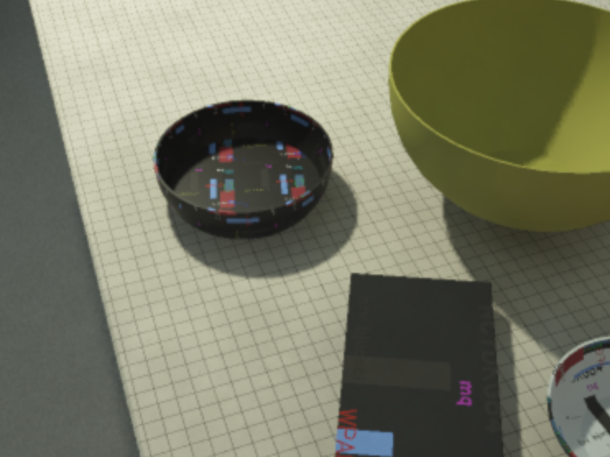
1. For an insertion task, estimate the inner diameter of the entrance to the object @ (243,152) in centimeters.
13
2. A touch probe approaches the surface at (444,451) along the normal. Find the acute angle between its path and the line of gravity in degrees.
0
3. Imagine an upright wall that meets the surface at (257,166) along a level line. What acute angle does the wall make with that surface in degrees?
90
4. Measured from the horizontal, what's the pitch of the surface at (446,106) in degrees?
49
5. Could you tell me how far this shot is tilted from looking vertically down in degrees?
46
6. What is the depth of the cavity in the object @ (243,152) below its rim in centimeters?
3
